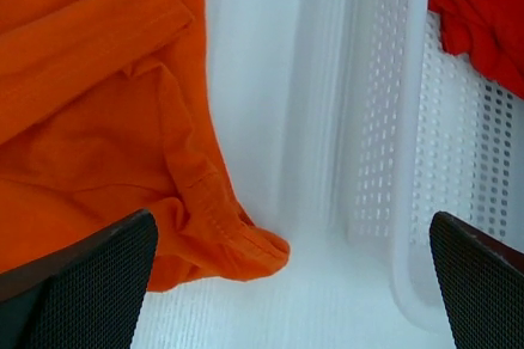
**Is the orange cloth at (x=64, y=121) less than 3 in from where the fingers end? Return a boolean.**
false

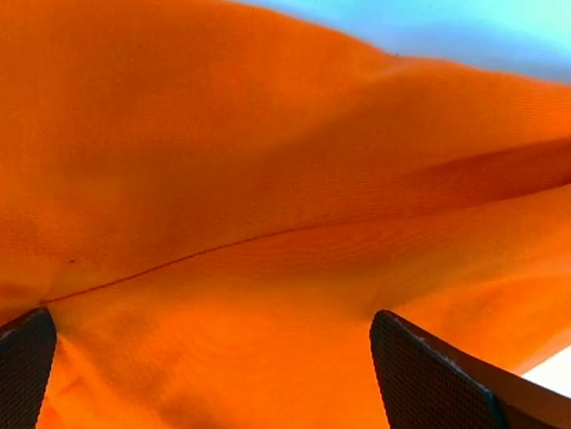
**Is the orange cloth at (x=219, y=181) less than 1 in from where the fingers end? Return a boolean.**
false

